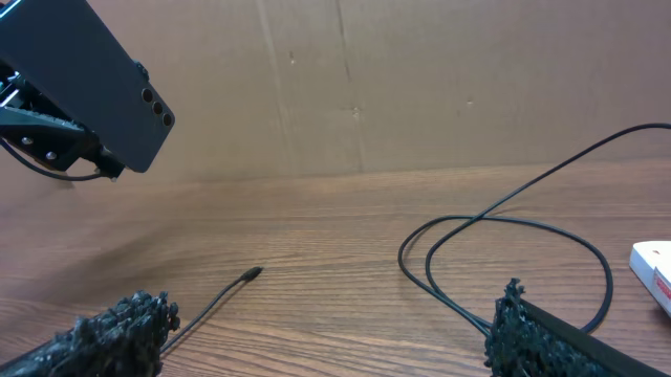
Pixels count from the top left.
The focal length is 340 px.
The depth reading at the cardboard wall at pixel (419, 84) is 22.2 inches.
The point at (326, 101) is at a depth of 24.5 inches.
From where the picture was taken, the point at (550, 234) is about 15.6 inches away.
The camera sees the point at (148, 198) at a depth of 29.5 inches.
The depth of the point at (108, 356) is 2.8 inches.
